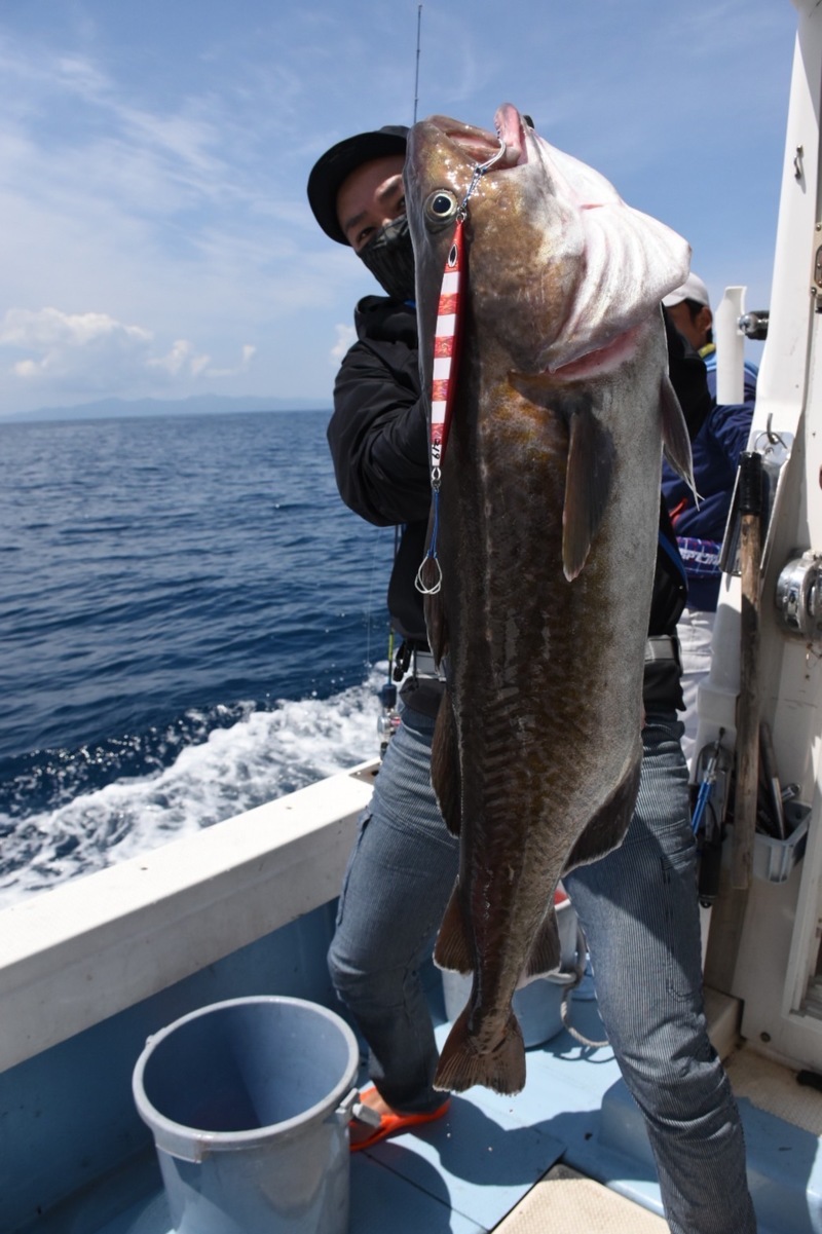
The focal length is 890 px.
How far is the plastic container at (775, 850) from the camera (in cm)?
277.7
